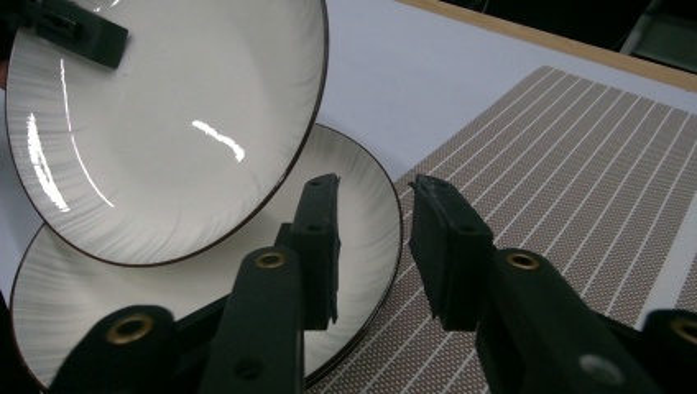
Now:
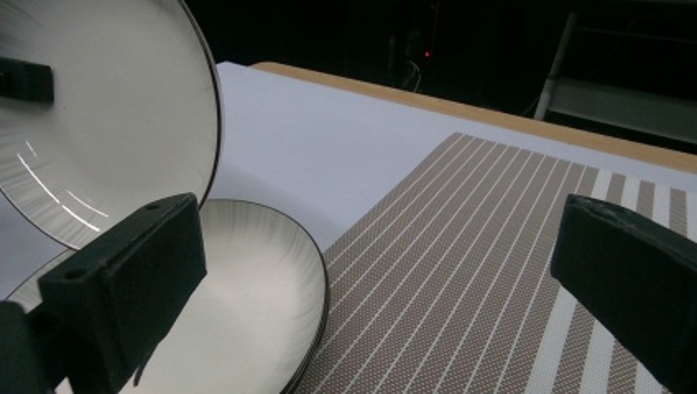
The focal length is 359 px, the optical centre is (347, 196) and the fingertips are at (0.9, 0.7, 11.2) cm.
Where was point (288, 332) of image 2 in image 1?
[356, 262]
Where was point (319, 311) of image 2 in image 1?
[392, 243]
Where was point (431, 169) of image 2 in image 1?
[514, 106]
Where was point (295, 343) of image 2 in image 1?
[366, 274]
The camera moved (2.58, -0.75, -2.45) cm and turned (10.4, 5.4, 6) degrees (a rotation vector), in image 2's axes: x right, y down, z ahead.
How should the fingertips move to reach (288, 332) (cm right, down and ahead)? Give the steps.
In image 1: (356, 262)
Lens distortion: small
Corrected for the turn = (356, 262) rotated by (-10.4, -5.4, -6) degrees = (332, 333)
Shift in x = 332 - 288 = 44 px
Pixels from centre = 332 - 347 = -15 px
Depth = (focal length * move right - pixels from centre * move ahead) / shift = (359 * 2.58 - (-15) * (-2.45)) / 44 = (926.22 - 36.75) / 44 = 889.47 / 44 = 20.2 cm
Right of the camera = (x - centre x) * depth / focal length = (288 - 347) * 20.2 / 359 = -3.3 cm
Down from the camera = (y - centre y) * depth / focal length = (332 - 196) * 20.2 / 359 = 7.7 cm
Offset = (right, down, depth) - fingertips = (-3.3, 7.7, 20.2) - (0.9, 0.7, 11.2) = (-4.2, 7.0, 9.0) cm
If I closed now, would that point be between the fingertips? no
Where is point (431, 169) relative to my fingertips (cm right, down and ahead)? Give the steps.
In image 1: (514, 106)
Lens distortion: small
Corrected for the turn = (514, 106) rotated by (-10.4, -5.4, -6) degrees = (464, 161)
Shift in x = 464 - 431 = 33 px
Pixels from centre = 464 - 347 = 117 px
Depth = (focal length * move right - pixels from centre * move ahead) / shift = (359 * 2.58 - 117 * (-2.45)) / 33 = (926.22 - (-286.65)) / 33 = 1212.87 / 33 = 36.8 cm
Right of the camera = (x - centre x) * depth / focal length = (431 - 347) * 36.8 / 359 = 8.6 cm
Down from the camera = (y - centre y) * depth / focal length = (169 - 196) * 36.8 / 359 = -2.8 cm
Offset = (right, down, depth) - fingertips = (8.6, -2.8, 36.8) - (0.9, 0.7, 11.2) = (7.7, -3.5, 25.6) cm
If I closed now, would that point be between the fingertips? no
